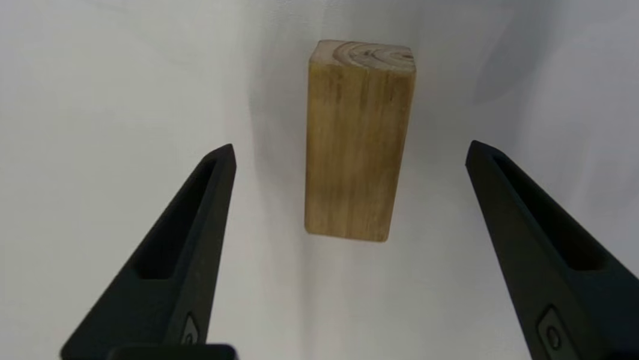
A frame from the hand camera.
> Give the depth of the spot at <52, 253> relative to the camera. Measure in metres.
I'd estimate 0.196 metres.
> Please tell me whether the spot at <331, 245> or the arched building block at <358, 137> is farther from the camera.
My answer is the spot at <331, 245>.
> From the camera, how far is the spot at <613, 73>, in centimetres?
Depth: 11.8 centimetres.
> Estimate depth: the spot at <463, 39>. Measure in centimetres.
It's 11.9 centimetres away.
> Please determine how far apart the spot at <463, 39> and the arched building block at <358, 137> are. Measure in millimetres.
roughly 47 millimetres
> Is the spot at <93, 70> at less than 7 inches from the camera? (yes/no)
Yes.
